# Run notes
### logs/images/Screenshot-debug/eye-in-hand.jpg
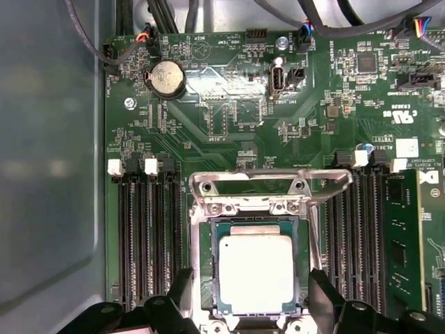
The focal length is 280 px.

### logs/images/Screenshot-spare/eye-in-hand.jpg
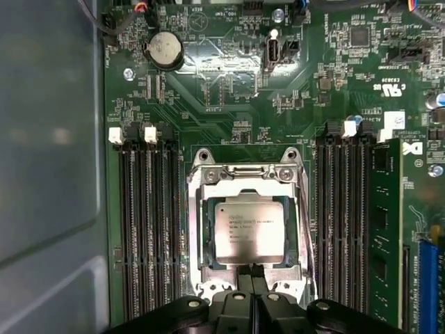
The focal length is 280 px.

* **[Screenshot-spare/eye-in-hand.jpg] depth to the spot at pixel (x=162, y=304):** 18 centimeters
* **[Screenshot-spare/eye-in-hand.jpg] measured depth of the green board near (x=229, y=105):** 17 centimeters
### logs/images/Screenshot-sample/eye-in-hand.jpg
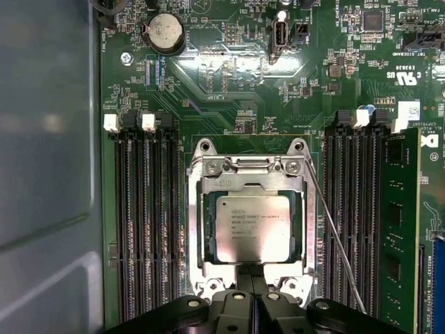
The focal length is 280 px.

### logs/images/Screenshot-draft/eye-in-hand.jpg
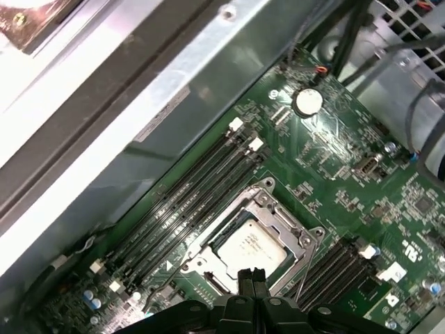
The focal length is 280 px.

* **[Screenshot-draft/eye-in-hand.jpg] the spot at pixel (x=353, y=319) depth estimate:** 10 centimeters
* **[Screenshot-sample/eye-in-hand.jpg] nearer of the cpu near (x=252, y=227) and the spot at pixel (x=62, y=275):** the spot at pixel (x=62, y=275)
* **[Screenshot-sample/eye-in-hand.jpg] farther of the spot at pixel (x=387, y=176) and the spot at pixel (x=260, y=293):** the spot at pixel (x=387, y=176)
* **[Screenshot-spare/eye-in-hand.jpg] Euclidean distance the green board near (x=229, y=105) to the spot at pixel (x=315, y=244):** 10 centimeters
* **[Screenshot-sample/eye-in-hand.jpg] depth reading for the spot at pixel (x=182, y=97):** 16 centimeters
